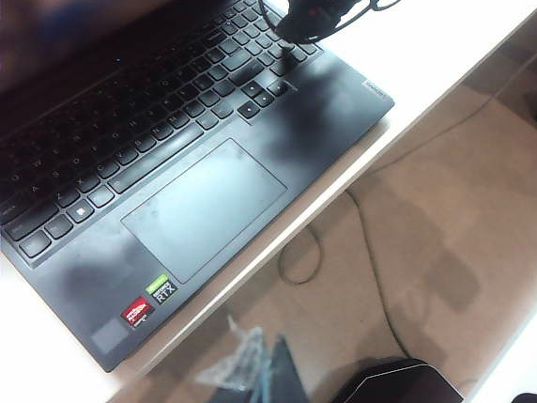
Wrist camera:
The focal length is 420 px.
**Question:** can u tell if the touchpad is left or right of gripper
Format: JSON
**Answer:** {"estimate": "left"}

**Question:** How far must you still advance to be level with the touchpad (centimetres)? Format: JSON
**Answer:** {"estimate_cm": 24.3}

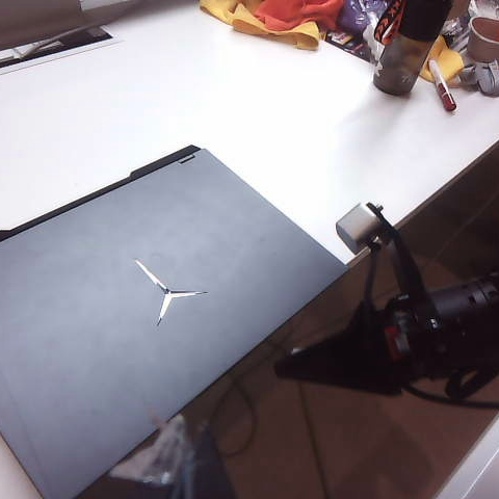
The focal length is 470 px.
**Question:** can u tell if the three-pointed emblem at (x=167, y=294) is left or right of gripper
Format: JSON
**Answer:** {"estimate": "left"}

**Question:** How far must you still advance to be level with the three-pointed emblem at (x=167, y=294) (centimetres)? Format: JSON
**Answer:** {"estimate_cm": 32.2}

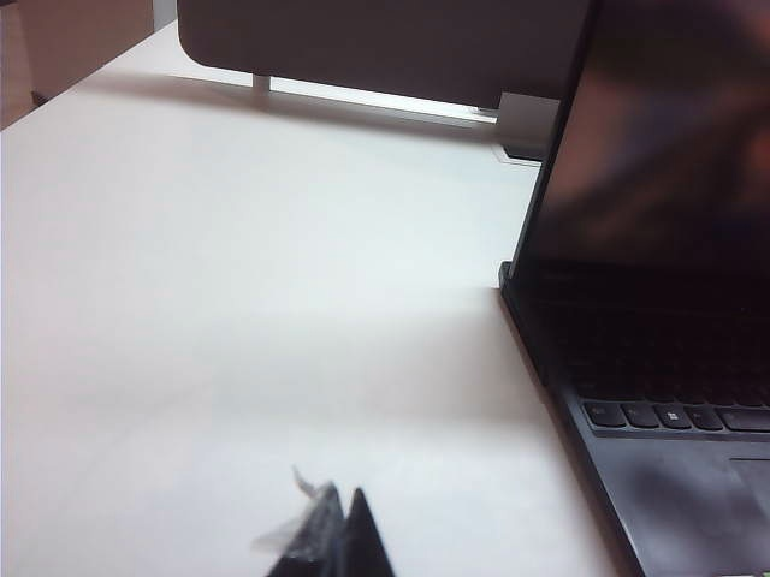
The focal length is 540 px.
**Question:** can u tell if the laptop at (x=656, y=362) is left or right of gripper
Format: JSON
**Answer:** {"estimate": "right"}

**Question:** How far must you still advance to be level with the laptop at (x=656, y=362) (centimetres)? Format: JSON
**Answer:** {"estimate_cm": 20.9}

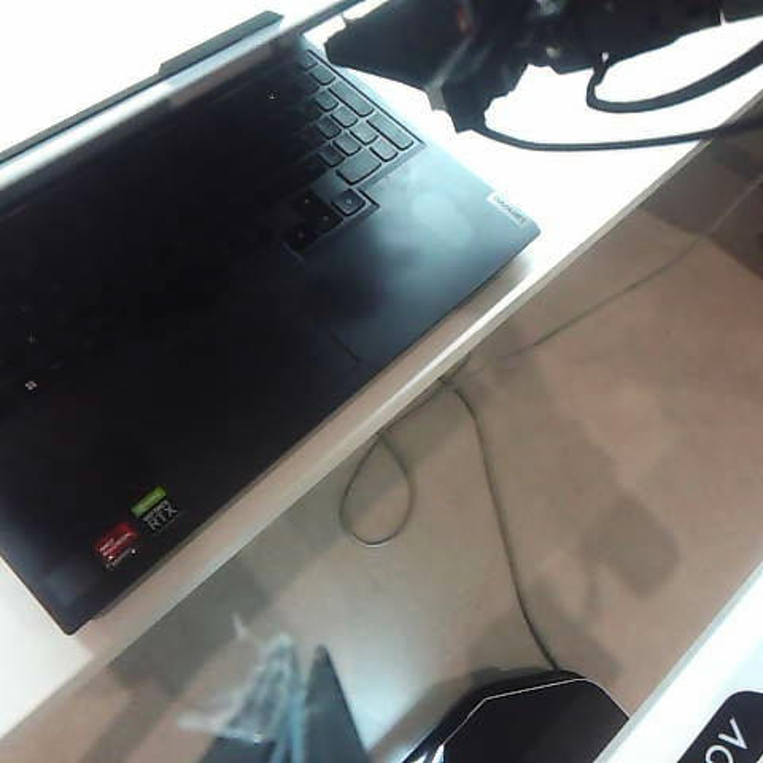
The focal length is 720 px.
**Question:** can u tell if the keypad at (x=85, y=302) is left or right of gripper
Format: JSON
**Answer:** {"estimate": "left"}

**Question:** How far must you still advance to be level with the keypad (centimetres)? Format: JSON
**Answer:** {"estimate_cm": 30.3}

